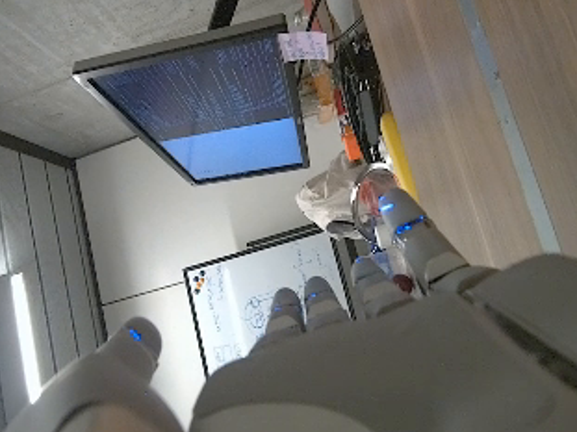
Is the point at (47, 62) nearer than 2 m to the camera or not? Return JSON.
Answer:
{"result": true}
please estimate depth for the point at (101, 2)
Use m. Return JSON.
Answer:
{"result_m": 1.37}
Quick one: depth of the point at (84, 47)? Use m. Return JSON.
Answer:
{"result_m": 1.55}
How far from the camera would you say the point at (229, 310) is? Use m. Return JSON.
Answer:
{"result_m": 2.04}
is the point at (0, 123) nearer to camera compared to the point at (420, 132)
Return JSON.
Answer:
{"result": false}
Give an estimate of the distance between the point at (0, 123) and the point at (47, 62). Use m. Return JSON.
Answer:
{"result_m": 0.55}
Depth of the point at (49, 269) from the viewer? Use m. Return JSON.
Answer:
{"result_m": 2.02}
